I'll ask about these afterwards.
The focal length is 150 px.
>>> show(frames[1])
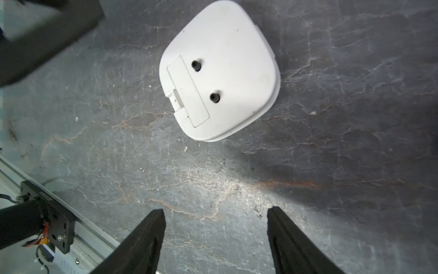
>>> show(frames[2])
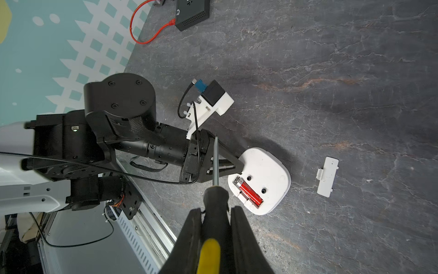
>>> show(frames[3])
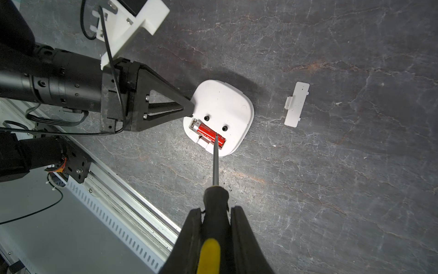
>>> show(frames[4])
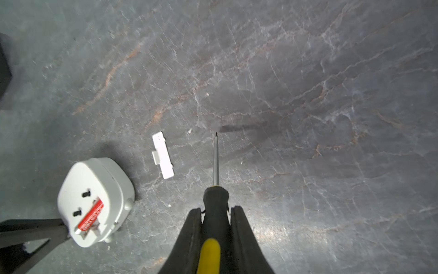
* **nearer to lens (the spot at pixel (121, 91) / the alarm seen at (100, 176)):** alarm seen at (100, 176)
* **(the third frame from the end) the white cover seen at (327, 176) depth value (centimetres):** 25.6
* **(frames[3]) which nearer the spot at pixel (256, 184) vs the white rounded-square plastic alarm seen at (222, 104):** white rounded-square plastic alarm seen at (222, 104)
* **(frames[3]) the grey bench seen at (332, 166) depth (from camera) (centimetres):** 22.2
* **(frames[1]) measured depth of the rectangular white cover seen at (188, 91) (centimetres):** 13.2
